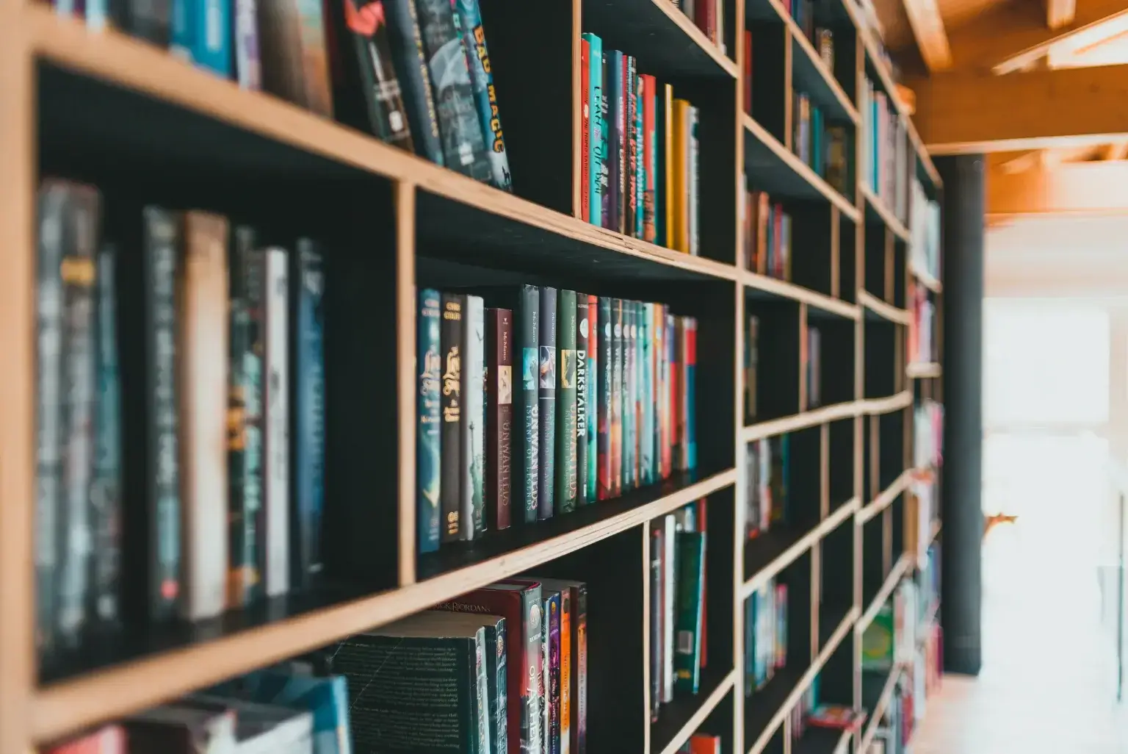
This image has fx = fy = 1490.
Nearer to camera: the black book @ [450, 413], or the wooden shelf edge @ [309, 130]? wooden shelf edge
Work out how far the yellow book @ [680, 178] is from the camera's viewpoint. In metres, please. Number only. 1.89
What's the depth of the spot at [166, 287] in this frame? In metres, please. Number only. 1.04
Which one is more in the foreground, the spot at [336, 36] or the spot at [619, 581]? spot at [336, 36]
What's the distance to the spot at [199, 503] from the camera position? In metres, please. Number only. 1.06
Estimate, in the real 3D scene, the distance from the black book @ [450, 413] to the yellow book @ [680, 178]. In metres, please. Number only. 0.67
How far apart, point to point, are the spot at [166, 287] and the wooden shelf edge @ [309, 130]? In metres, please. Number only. 0.15
